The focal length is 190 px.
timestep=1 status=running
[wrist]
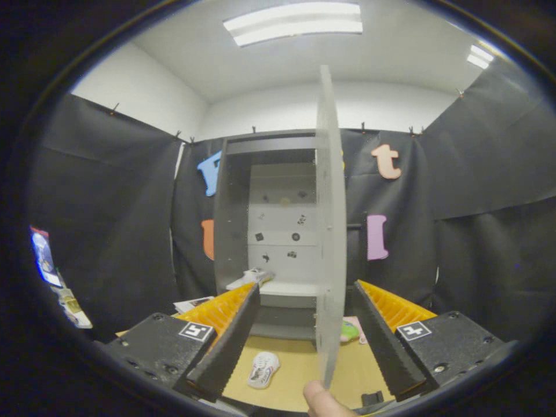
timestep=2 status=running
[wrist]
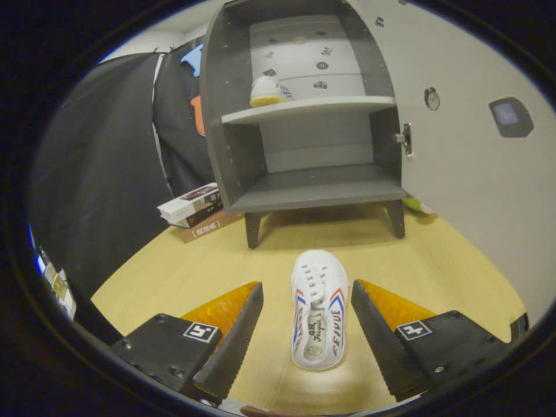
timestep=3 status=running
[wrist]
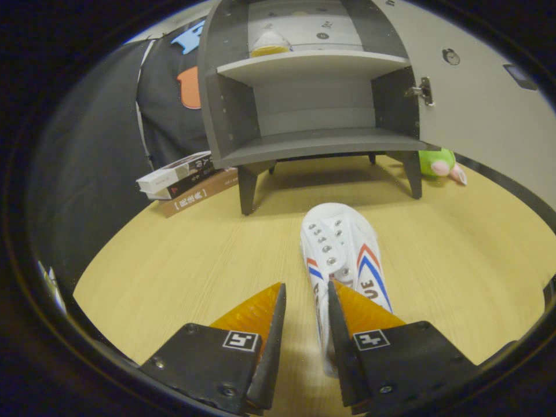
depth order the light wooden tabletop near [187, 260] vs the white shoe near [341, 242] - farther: light wooden tabletop
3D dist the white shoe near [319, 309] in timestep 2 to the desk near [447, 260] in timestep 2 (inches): 10
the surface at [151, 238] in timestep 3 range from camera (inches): 13
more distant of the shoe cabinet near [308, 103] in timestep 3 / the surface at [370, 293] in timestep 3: shoe cabinet near [308, 103] in timestep 3
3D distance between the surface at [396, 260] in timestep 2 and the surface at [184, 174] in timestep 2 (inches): 40
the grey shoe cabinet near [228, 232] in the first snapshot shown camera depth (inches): 28
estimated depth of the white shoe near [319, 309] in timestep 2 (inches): 7
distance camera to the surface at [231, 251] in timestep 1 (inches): 28
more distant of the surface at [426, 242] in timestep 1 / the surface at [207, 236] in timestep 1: surface at [207, 236] in timestep 1
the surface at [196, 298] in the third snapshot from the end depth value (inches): 43
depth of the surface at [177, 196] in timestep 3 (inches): 17
